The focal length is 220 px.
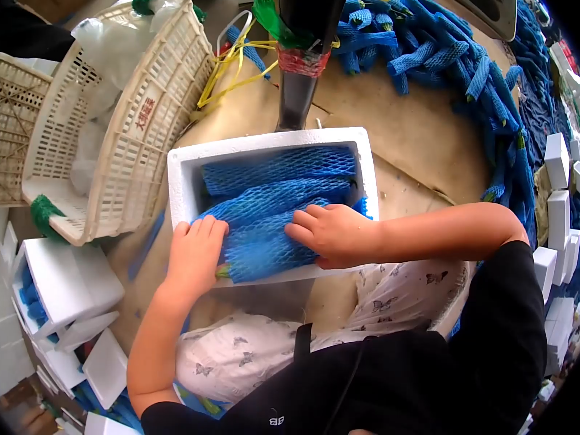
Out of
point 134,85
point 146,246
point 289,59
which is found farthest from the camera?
point 146,246

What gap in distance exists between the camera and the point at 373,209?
34.5 cm

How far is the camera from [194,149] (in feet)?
1.05

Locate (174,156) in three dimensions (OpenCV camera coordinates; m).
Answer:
(-0.186, -0.098, 0.317)

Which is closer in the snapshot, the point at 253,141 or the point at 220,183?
the point at 253,141

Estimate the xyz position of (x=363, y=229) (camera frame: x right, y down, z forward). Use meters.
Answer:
(0.093, 0.015, 0.270)

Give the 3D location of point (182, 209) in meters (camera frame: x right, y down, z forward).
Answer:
(-0.171, -0.012, 0.328)

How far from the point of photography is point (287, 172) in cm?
35.4

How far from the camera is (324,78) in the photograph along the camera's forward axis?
1.833 feet

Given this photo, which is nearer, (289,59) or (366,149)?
(289,59)

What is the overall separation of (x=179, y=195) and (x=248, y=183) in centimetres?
11.4

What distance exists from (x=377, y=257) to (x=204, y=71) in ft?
2.05

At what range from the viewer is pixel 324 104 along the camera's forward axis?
1.853 ft

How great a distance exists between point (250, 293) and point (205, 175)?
334 millimetres

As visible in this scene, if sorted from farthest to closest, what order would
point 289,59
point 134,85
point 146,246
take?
point 146,246 → point 134,85 → point 289,59

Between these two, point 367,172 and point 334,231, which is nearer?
point 334,231

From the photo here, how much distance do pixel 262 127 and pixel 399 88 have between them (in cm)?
44.8

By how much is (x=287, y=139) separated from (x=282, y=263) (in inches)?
7.37

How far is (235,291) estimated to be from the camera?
1.812ft

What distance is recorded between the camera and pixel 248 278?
0.30 m

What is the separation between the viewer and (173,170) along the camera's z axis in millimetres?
319

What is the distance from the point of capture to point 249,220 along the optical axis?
349mm

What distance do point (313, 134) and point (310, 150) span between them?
28 mm
